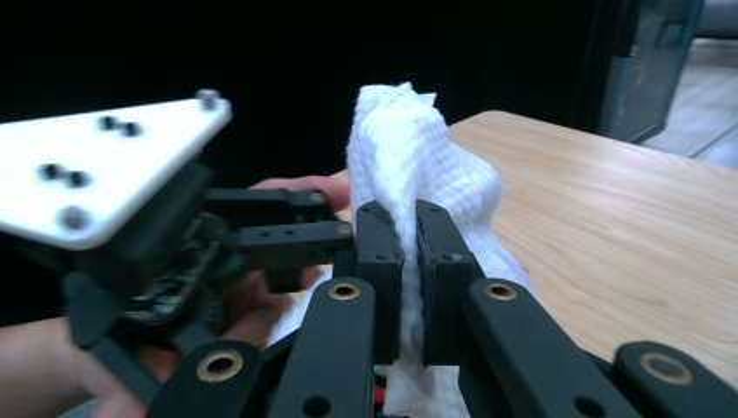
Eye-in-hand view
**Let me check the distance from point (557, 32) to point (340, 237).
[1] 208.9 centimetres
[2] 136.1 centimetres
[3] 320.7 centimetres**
2

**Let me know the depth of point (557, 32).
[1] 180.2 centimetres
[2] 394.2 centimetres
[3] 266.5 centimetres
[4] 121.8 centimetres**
4

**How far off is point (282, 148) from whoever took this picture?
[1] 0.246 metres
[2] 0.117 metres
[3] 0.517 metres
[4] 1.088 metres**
4

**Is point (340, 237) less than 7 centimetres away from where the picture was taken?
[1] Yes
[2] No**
2

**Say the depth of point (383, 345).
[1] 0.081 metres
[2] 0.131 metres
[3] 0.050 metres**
1

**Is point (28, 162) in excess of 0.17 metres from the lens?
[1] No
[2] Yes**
1

